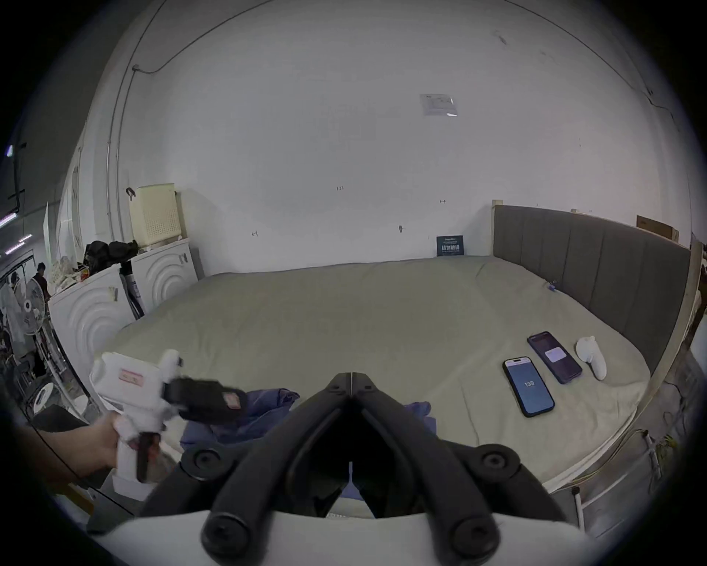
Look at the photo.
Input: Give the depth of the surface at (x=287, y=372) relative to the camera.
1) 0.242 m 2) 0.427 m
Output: 2
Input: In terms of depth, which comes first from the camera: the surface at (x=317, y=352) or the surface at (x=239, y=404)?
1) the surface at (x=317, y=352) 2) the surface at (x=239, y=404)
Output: 2
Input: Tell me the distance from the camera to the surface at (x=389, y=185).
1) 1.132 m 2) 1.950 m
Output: 1
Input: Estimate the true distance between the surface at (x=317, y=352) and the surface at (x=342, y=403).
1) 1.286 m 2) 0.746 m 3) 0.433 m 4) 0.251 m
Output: 3
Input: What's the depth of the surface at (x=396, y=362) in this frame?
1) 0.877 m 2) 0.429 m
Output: 2
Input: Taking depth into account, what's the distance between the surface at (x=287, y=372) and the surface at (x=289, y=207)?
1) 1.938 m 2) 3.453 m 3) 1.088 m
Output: 3
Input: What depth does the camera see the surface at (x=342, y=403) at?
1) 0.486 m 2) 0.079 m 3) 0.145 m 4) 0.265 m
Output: 2
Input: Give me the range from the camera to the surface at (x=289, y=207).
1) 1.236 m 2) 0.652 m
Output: 1
